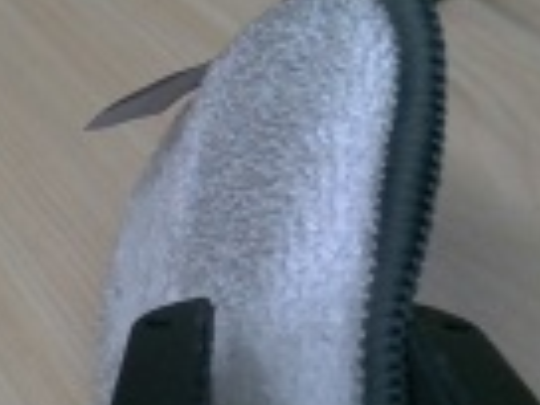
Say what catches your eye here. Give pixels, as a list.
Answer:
- insole [307, 228]

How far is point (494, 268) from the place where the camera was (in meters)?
0.189

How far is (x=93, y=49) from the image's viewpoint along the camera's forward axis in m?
0.244

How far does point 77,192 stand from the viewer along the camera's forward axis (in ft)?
0.700

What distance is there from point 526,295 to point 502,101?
0.056 m

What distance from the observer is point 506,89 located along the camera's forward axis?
8.68 inches

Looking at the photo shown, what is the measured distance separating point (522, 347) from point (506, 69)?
79 mm

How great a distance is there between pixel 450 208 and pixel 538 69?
4.9cm

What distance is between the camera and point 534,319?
18.1cm

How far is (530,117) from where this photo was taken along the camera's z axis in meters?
0.215

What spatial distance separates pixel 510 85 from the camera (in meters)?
0.221

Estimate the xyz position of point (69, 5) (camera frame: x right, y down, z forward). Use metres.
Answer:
(-0.059, -0.057, 0.257)

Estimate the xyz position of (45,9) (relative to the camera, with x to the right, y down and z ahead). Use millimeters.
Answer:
(-66, -56, 257)

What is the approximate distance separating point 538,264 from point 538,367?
25 millimetres

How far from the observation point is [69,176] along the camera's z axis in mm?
217
